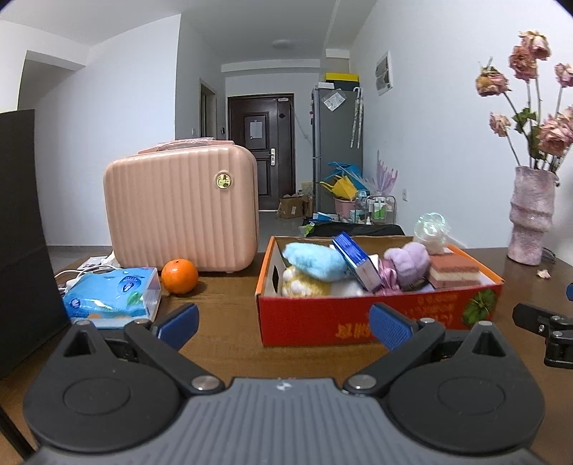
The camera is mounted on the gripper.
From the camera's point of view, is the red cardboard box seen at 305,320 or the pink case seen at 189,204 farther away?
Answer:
It's the pink case.
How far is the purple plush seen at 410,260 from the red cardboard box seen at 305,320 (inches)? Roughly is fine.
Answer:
They're about 7 inches apart.
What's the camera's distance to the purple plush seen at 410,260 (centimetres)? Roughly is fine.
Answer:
Looks like 34 centimetres.
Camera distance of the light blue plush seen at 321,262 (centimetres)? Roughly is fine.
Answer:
The camera is 32 centimetres from the light blue plush seen at 321,262.
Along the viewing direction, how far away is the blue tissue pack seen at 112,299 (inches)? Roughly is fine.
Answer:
It's 12 inches away.
